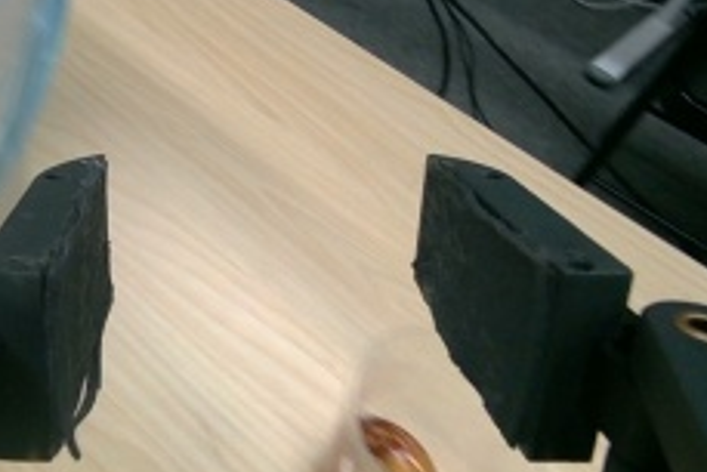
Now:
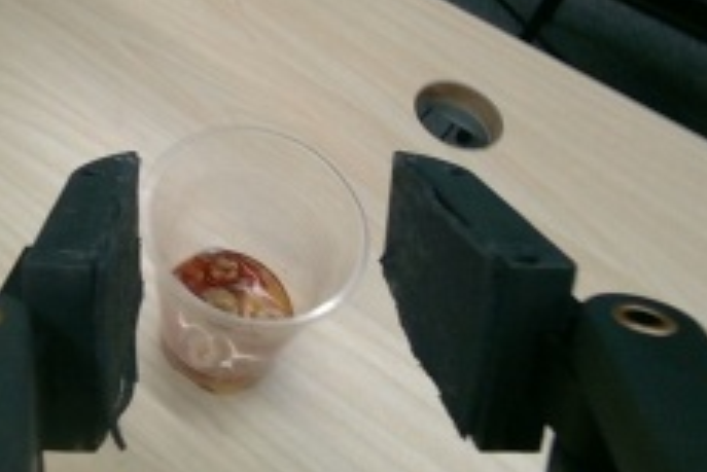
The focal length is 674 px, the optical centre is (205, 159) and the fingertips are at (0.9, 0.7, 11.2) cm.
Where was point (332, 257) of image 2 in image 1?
[499, 464]
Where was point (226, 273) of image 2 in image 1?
[377, 440]
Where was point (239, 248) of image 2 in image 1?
[388, 416]
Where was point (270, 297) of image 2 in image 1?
[416, 464]
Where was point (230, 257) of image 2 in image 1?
[379, 424]
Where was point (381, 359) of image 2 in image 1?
out of view
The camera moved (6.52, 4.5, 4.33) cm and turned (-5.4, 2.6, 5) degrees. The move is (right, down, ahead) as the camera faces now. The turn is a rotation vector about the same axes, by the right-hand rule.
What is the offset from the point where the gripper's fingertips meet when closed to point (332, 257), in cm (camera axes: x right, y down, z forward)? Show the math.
Match in image 1: (499, 464)
Lens distortion: small
Corrected for the turn = (499, 464) rotated by (5.4, -2.6, -5) degrees = (475, 362)
Shift in x = 475 − 332 = 143 px
Pixels from centre = 475 − 205 = 270 px
Depth = (focal length × move right − pixels from centre × move ahead) ÷ shift = (674 × 6.52 − 270 × 4.33) ÷ 143 = (4394.48 − 1169.1) ÷ 143 = 3225.38 ÷ 143 = 22.6 cm
Right of the camera = (x − centre x) × depth ÷ focal length = (332 − 205) × 22.6 ÷ 674 = 4.3 cm
Down from the camera = (y − centre y) × depth ÷ focal length = (257 − 159) × 22.6 ÷ 674 = 3.3 cm
Offset = (right, down, depth) − fingertips = (4.3, 3.3, 22.6) − (0.9, 0.7, 11.2) = (3.4, 2.6, 11.4) cm
Is that point where the fingertips would close? no
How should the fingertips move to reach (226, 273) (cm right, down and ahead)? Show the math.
Match in image 1: (377, 440)
Lens distortion: small
Corrected for the turn = (377, 440) rotated by (5.4, -2.6, -5) degrees = (360, 352)
Shift in x = 360 − 226 = 134 px
Pixels from centre = 360 − 205 = 155 px
Depth = (focal length × move right − pixels from centre × move ahead) ÷ shift = (674 × 6.52 − 155 × 4.33) ÷ 134 = (4394.48 − 671.15) ÷ 134 = 3723.33 ÷ 134 = 27.8 cm
Right of the camera = (x − centre x) × depth ÷ focal length = (226 − 205) × 27.8 ÷ 674 = 0.9 cm
Down from the camera = (y − centre y) × depth ÷ focal length = (273 − 159) × 27.8 ÷ 674 = 4.7 cm
Offset = (right, down, depth) − fingertips = (0.9, 4.7, 27.8) − (0.9, 0.7, 11.2) = (0.0, 4.0, 16.6) cm
Is that point where the fingertips would close? no
